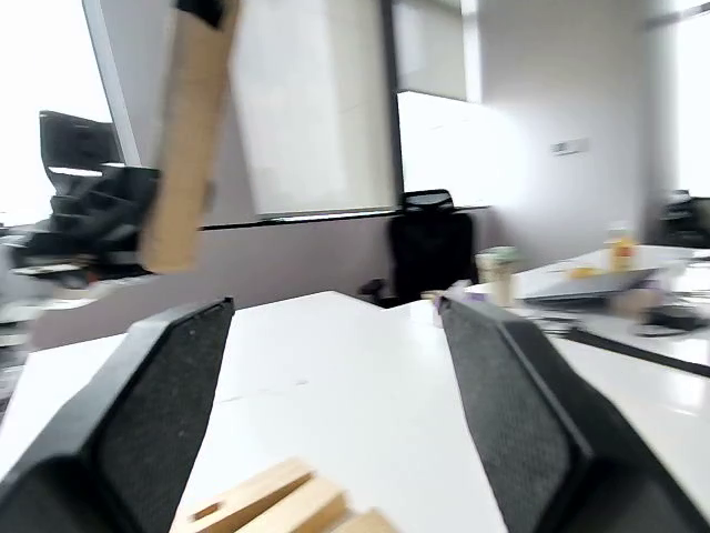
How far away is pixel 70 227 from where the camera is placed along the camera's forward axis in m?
0.210

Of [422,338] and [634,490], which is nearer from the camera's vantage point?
[634,490]

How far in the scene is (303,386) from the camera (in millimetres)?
533

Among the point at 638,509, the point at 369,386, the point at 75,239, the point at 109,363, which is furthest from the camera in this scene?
the point at 369,386

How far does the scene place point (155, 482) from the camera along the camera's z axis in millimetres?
65

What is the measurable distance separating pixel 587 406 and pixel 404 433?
1.330ft

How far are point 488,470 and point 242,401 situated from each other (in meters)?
0.485

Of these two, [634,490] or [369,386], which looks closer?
[634,490]

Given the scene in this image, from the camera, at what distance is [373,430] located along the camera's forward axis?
432 millimetres

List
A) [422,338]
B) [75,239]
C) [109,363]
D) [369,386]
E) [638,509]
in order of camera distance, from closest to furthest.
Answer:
1. [638,509]
2. [109,363]
3. [75,239]
4. [369,386]
5. [422,338]

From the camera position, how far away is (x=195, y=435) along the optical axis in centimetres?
7.8

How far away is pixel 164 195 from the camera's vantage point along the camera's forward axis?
210mm

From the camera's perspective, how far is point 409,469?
0.369m

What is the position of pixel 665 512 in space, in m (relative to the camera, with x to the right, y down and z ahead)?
(0.040, 0.028, 0.041)

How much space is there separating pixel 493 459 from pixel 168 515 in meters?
0.068

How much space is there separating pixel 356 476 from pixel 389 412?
118 millimetres

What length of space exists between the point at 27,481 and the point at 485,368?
8.1 centimetres

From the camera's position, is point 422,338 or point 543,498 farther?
point 422,338

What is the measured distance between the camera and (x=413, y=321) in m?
0.787

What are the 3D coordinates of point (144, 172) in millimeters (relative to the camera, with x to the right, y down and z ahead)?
(-126, -70, 209)

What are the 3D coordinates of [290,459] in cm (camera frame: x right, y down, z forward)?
(-6.6, 19.3, 37.7)

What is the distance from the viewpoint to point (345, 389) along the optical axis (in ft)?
1.713

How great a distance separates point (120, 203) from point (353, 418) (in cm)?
36.6
